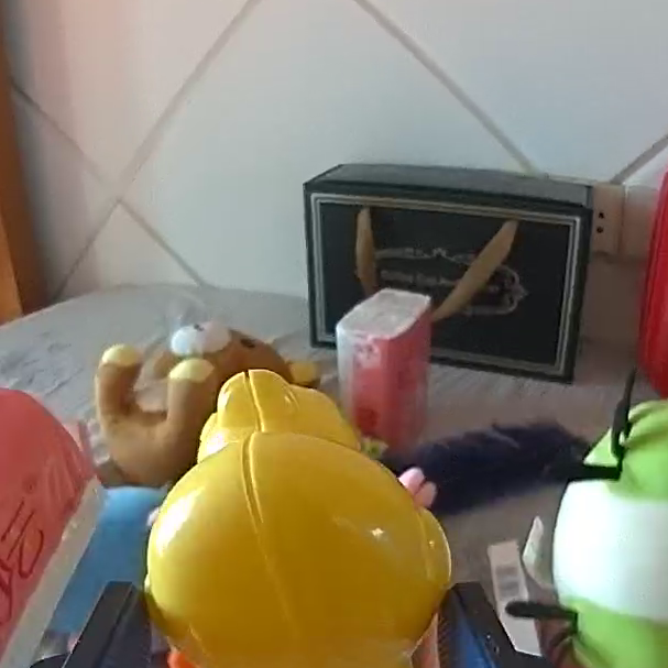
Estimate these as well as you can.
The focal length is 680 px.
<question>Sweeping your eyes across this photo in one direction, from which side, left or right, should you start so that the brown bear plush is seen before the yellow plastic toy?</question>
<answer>left</answer>
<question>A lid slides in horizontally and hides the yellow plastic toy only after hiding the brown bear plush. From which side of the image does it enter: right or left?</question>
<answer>left</answer>
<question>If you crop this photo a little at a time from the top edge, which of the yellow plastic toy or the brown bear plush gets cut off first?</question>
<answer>the brown bear plush</answer>
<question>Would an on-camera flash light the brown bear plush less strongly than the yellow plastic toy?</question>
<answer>yes</answer>
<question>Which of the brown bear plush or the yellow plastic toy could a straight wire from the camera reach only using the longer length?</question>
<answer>the brown bear plush</answer>
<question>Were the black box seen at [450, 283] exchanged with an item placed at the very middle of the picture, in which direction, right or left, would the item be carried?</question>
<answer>right</answer>
